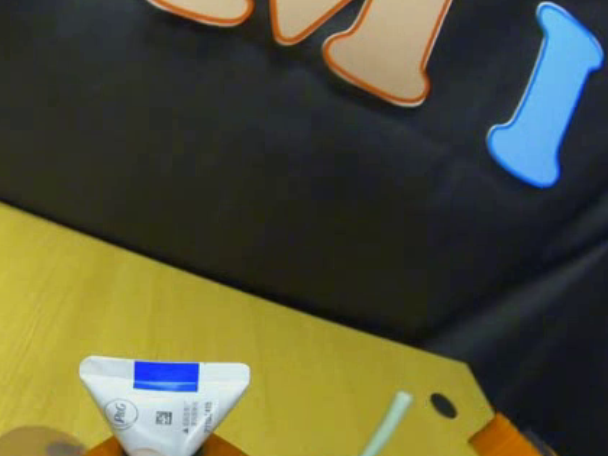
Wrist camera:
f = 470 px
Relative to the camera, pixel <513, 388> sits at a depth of 35.6 inches.
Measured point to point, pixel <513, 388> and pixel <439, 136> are 27.1 inches apart.
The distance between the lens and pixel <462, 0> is 18.7 inches.
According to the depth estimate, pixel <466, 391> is 27.8 inches from the camera.
